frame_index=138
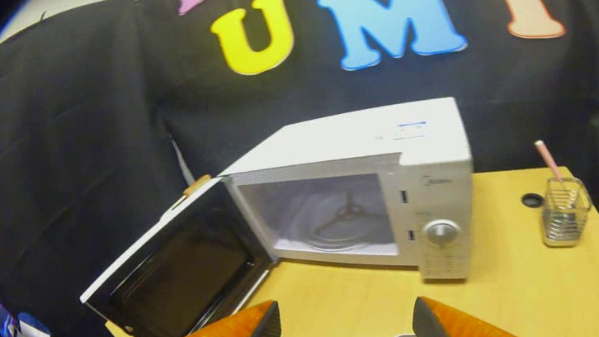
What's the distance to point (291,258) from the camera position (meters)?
0.53
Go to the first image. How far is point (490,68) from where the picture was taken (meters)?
0.50
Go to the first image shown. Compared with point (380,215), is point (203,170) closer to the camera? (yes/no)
no
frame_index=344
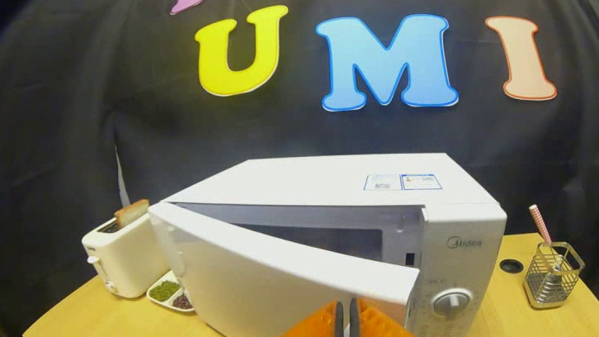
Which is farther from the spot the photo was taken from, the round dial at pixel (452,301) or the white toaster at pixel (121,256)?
white toaster
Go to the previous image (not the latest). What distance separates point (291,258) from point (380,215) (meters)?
0.21
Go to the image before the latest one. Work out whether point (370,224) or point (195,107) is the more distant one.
point (195,107)
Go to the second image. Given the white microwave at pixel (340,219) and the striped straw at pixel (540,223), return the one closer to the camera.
white microwave
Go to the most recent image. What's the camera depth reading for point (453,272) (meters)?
0.20
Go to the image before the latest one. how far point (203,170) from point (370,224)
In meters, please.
0.88
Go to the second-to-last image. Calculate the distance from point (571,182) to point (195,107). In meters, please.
1.19
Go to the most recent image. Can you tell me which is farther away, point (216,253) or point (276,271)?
point (216,253)
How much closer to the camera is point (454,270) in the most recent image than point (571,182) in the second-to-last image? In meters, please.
0.11
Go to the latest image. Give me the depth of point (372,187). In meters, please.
0.28
